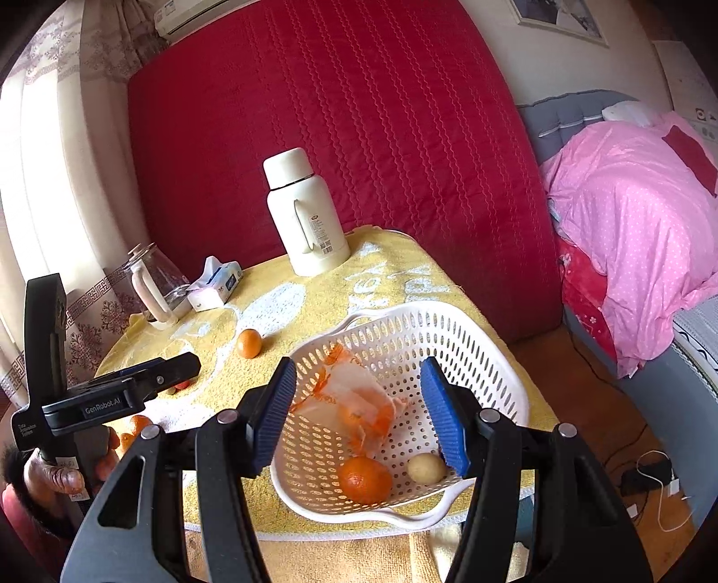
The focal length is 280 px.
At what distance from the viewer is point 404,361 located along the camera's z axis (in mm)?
258

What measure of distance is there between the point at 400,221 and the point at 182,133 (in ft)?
3.503

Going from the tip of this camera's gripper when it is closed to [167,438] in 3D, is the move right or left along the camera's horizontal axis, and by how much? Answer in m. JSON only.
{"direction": "left", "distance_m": 0.062}

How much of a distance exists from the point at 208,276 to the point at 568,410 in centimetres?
122.1

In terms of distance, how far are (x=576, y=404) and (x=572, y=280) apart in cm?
51.6

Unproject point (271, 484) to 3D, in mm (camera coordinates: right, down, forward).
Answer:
(-76, 172, 198)

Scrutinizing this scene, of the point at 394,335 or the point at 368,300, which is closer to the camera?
the point at 394,335

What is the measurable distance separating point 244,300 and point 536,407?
53.5cm

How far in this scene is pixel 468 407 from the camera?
8.3 cm

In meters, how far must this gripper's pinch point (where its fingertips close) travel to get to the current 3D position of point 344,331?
0.119

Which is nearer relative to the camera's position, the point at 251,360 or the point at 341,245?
the point at 251,360

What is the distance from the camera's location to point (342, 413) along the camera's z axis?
0.193m

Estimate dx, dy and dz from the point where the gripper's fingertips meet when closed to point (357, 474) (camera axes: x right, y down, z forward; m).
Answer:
(0.000, 0.087, 0.031)

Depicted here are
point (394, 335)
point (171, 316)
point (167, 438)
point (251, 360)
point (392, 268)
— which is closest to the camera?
point (167, 438)

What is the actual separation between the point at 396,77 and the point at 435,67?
0.182 m

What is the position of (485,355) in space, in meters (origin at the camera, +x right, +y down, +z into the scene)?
(0.095, 0.045, 0.182)

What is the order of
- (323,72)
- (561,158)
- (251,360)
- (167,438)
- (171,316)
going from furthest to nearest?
(561,158), (323,72), (171,316), (251,360), (167,438)

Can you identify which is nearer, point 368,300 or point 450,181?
point 368,300

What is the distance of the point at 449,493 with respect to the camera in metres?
0.106

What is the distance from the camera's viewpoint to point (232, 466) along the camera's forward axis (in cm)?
5.8

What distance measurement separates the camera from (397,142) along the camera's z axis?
0.926 meters

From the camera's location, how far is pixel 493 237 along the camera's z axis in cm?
97.6

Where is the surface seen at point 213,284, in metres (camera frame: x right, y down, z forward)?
(-0.311, -0.021, 0.550)

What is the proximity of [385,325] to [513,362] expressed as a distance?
5.65 inches

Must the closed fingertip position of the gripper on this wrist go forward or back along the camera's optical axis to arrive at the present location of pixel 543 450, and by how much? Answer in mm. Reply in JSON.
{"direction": "back", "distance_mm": 69}

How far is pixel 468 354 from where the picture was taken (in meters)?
0.208

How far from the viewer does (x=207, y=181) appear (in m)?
0.988
